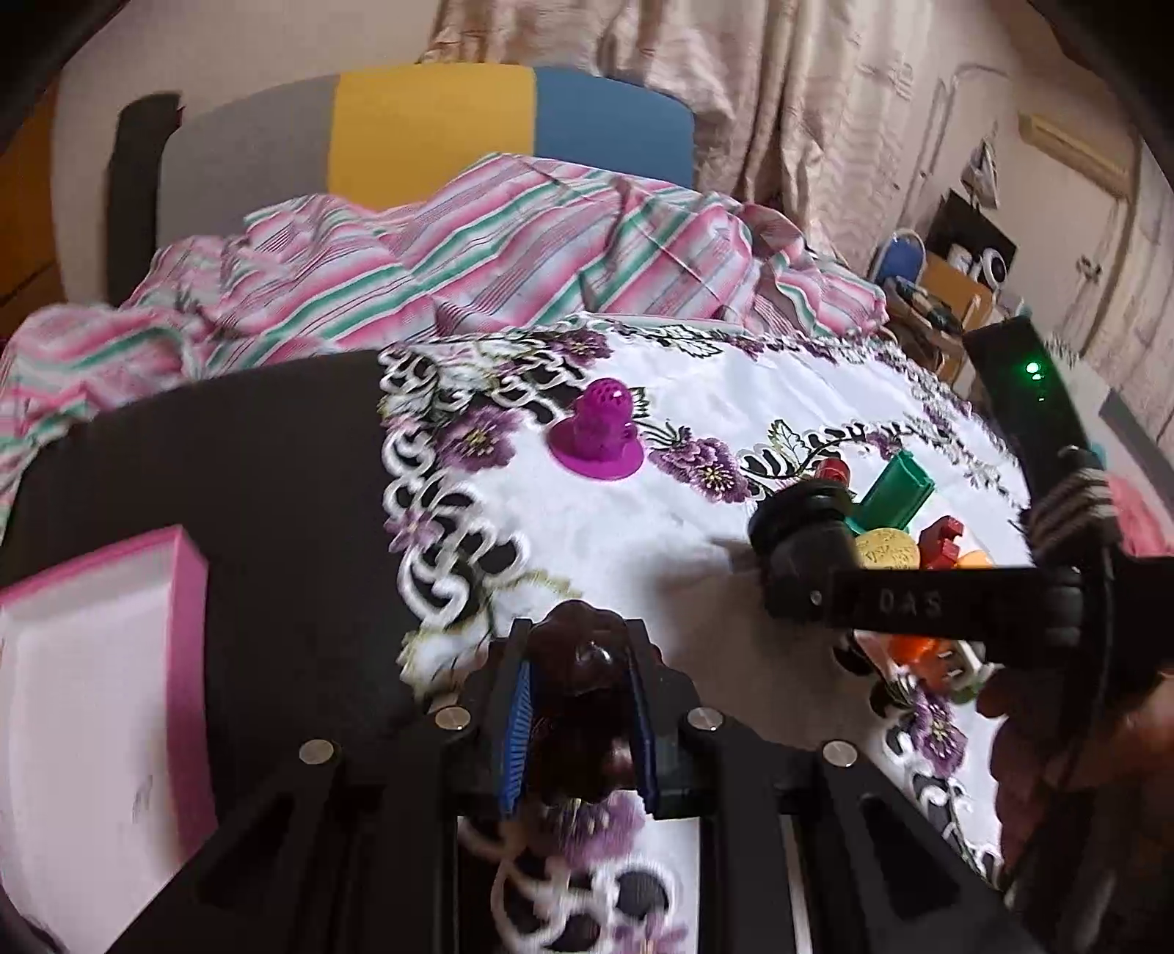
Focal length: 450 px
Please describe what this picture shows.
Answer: A black gripper holds a dark, glossy object above a surface partly covered by a white floral cloth, with small colourful items, a pink-edged tray and a striped pink cover nearby.
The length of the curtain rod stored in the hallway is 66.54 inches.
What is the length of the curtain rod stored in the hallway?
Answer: 66.54 inches
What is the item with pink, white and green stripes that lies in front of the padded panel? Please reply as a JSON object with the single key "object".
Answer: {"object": "striped fabric cover"}
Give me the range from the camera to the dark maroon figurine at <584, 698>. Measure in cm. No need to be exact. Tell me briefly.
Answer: The dark maroon figurine at <584, 698> sits 10 centimetres from the camera.
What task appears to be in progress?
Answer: Picking up and moving small objects
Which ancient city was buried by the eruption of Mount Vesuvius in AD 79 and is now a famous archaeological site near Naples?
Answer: Pompeii
